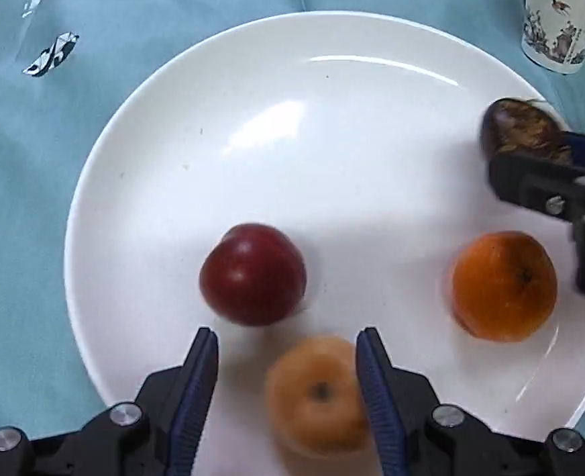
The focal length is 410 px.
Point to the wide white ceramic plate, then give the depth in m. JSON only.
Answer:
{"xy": [339, 128], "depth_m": 0.208}

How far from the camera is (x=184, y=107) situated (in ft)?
0.655

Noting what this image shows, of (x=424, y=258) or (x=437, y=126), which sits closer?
(x=424, y=258)

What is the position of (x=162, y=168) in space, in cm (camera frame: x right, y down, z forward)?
(-6.4, -3.4, 19.2)

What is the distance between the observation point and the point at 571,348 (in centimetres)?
14.7

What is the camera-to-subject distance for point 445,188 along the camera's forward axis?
19.5 cm

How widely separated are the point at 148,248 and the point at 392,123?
0.138m

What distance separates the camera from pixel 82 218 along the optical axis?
16.2 centimetres

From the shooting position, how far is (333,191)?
0.195 meters

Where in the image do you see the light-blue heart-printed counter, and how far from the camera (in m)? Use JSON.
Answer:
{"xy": [16, 223], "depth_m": 0.191}

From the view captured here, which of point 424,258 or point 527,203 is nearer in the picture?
point 527,203

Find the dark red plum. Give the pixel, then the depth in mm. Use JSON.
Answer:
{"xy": [252, 274], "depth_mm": 143}

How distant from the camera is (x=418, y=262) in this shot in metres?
0.181

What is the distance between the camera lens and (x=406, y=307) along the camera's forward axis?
173mm

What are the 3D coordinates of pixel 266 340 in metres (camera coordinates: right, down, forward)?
(-0.011, 0.043, 0.168)

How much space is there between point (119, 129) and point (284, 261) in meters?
0.105

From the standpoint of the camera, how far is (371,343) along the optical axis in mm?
109

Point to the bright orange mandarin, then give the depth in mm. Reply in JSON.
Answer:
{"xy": [502, 284], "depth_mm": 139}

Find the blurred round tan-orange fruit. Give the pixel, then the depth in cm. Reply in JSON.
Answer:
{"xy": [319, 405], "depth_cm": 12.3}

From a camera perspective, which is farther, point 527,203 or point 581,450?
point 527,203

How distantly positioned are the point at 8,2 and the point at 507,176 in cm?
43.7

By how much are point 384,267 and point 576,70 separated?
22.6cm
